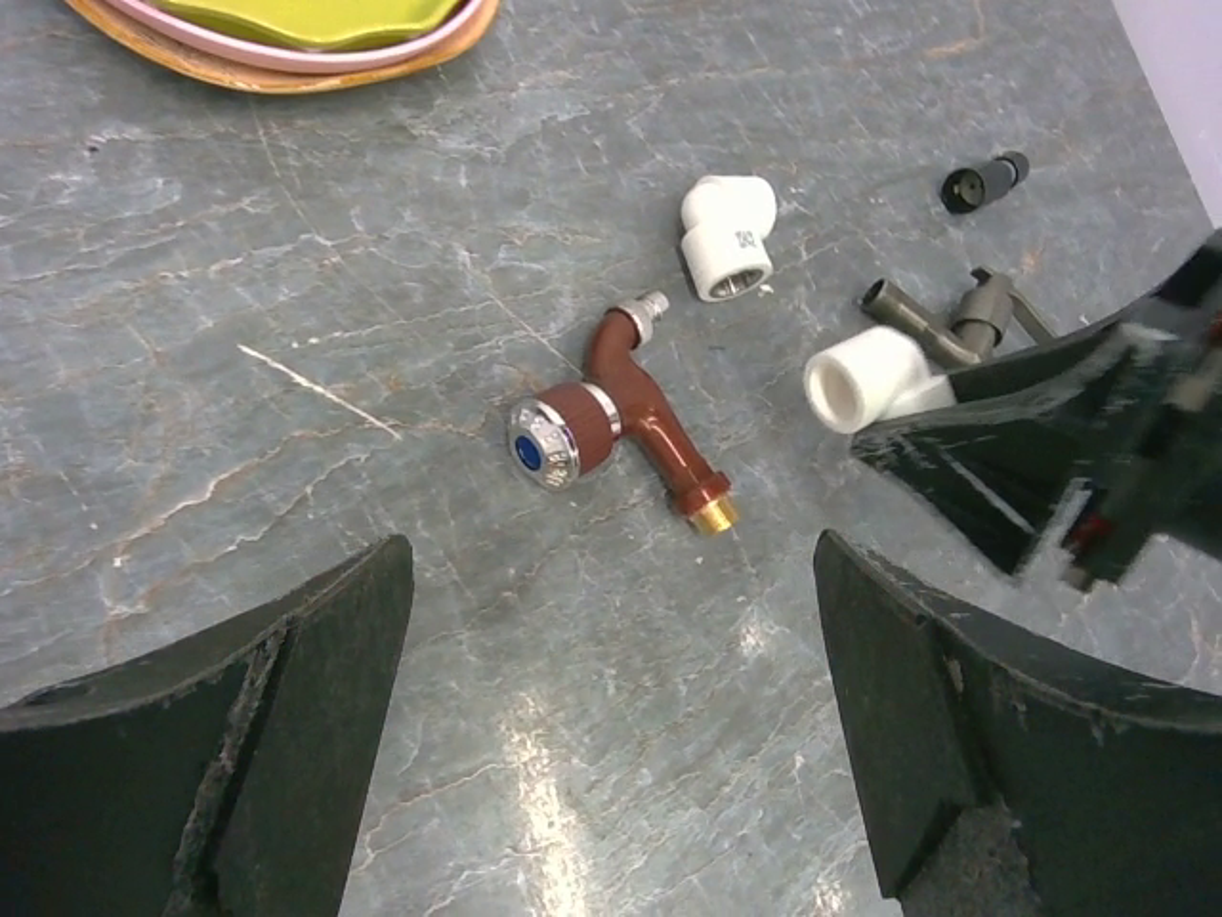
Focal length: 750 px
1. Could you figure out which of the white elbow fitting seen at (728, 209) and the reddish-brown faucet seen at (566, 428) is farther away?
The white elbow fitting
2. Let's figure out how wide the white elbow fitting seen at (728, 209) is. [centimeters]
Roughly 3.8 cm
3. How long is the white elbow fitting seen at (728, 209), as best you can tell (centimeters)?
Roughly 5.7 cm
